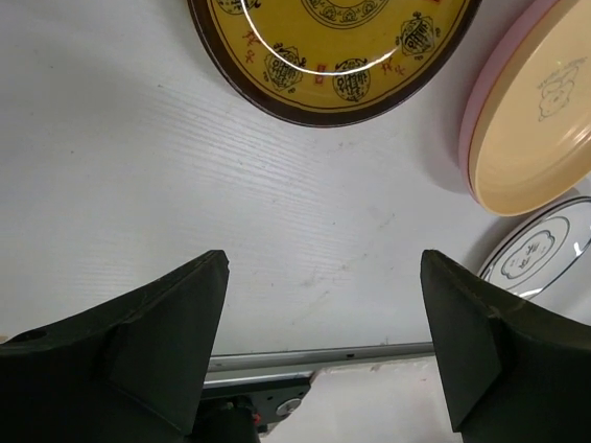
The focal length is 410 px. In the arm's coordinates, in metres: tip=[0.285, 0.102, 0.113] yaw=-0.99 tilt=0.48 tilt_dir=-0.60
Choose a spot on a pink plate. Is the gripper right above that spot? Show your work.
Pink plate: at (525, 24)
Going straight down, the gripper lands at: (243, 131)
Offset right in the picture ≈ 0.162 m
Offset up in the picture ≈ 0.041 m
Picture right, in the arm's axes = (cos(yaw), sin(yaw)) = (cos(-0.99), sin(-0.99)) = (0.549, -0.836)
Picture up, in the arm's axes = (-sin(yaw), cos(yaw)) = (0.836, 0.549)
Move = offset right × picture right + offset up × picture up = 0.162 × (0.549, -0.836) + 0.041 × (0.836, 0.549) = (0.123, -0.113) m
Goal = tip + move = (0.285, 0.102) + (0.123, -0.113) = (0.408, -0.011) m
Length of the move = √(0.123² + (-0.113)²) = 0.167 m
Lined up (within 0.02 m)? 0.167 ≥ 0.02, so no
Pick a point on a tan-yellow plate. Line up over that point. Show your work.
Tan-yellow plate: at (326, 41)
Going straight down, the gripper lands at: (243, 131)
Offset right in the picture ≈ 0.047 m
Offset up in the picture ≈ 0.042 m
Picture right, in the arm's axes = (cos(yaw), sin(yaw)) = (cos(-0.99), sin(-0.99)) = (0.549, -0.836)
Picture up, in the arm's axes = (-sin(yaw), cos(yaw)) = (0.836, 0.549)
Move = offset right × picture right + offset up × picture up = 0.047 × (0.549, -0.836) + 0.042 × (0.836, 0.549) = (0.061, -0.016) m
Goal = tip + move = (0.285, 0.102) + (0.061, -0.016) = (0.346, 0.086) m
Length of the move = √(0.061² + (-0.016)²) = 0.063 m
Lined up before moving (within 0.02 m)? 0.063 ≥ 0.02, so no
